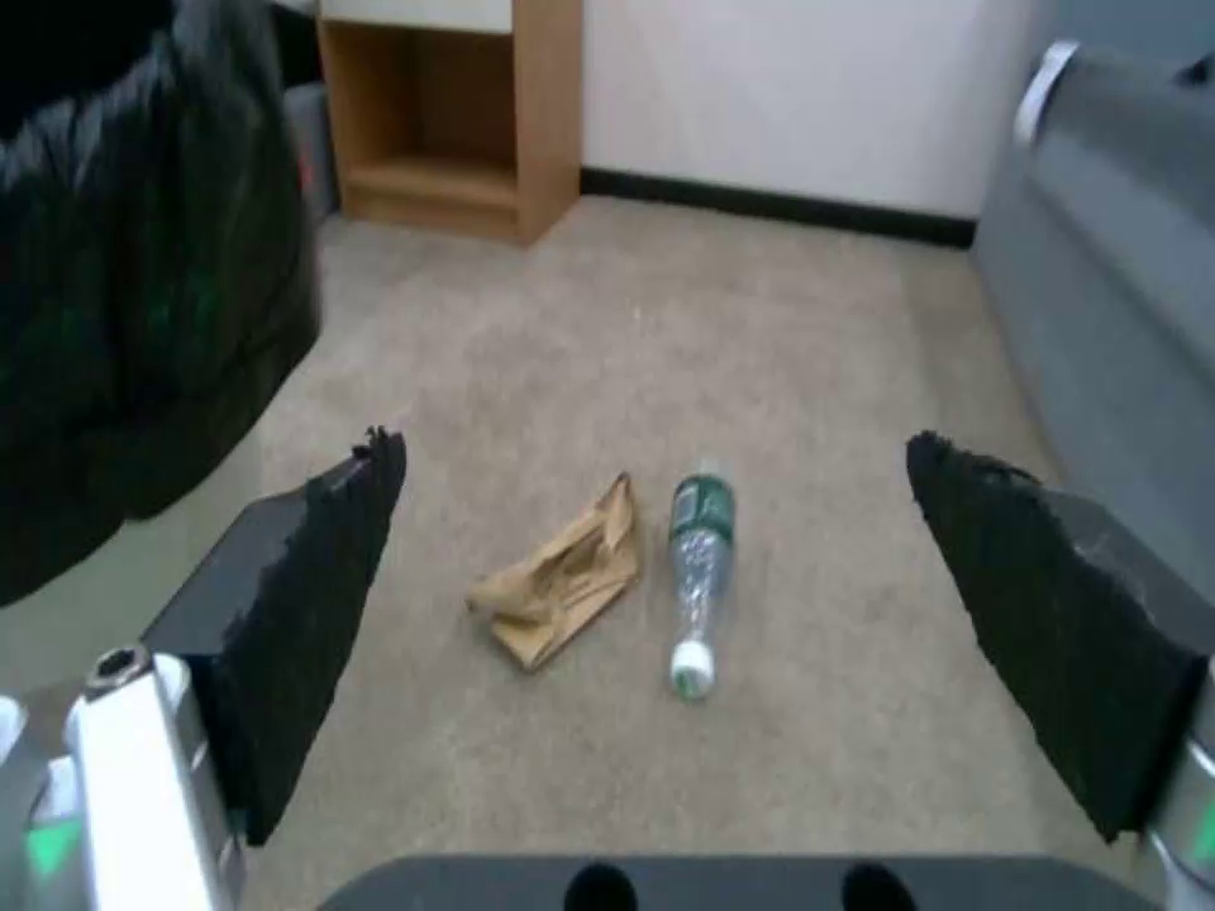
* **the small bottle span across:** 0.04 m.
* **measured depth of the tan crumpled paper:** 0.50 m.
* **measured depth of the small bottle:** 0.50 m.
